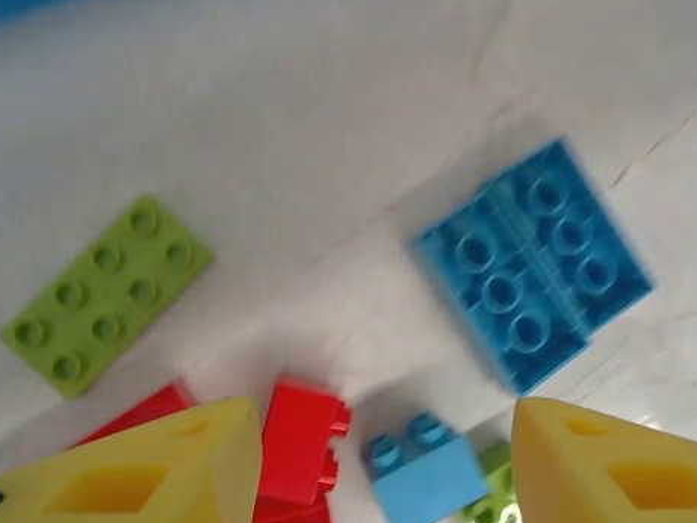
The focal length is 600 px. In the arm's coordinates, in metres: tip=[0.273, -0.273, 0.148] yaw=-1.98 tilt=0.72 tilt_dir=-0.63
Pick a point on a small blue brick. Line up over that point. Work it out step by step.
Small blue brick: pixel (425, 473)
Going straight down, the gripper lands at: (328, 393)
Error right in the picture ≈ 0.030 m
Error up in the picture ≈ -0.024 m
Picture right, in the arm's axes = (cos(yaw), sin(yaw)) = (cos(-1.98), sin(-1.98)) = (-0.398, -0.917)
Picture up, in the arm's axes = (-sin(yaw), cos(yaw)) = (0.917, -0.398)
Move = error right × picture right + error up × picture up = 0.030 × (-0.398, -0.917) + (-0.024) × (0.917, -0.398) = (-0.034, -0.018) m
Goal = tip + move = (0.273, -0.273) + (-0.034, -0.018) = (0.239, -0.291) m
Distance to move = √((-0.034)² + (-0.018)²) = 0.038 m
Lined up before the move (within 0.02 m)? 0.038 ≥ 0.02, so no
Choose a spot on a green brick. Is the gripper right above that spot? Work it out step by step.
Green brick: pixel (145, 259)
Going straight down, the gripper lands at: (328, 393)
Error right in the picture ≈ -0.059 m
Error up in the picture ≈ 0.042 m
Picture right, in the arm's axes = (cos(yaw), sin(yaw)) = (cos(-1.98), sin(-1.98)) = (-0.398, -0.917)
Picture up, in the arm's axes = (-sin(yaw), cos(yaw)) = (0.917, -0.398)
Move = error right × picture right + error up × picture up = -0.059 × (-0.398, -0.917) + 0.042 × (0.917, -0.398) = (0.062, 0.037) m
Goal = tip + move = (0.273, -0.273) + (0.062, 0.037) = (0.335, -0.236) m
Distance to move = √(0.062² + 0.037²) = 0.072 m
Lined up (within 0.02 m)? 0.072 ≥ 0.02, so no
